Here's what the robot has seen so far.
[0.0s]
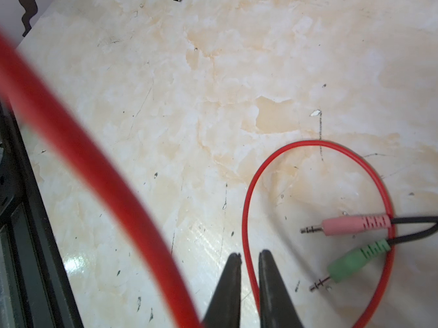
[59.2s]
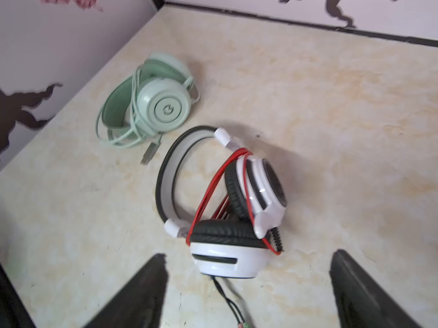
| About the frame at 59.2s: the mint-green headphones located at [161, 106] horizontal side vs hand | left |
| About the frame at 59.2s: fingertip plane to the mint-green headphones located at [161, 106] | 32.5 cm |
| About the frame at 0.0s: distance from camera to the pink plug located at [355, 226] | 12.5 cm |
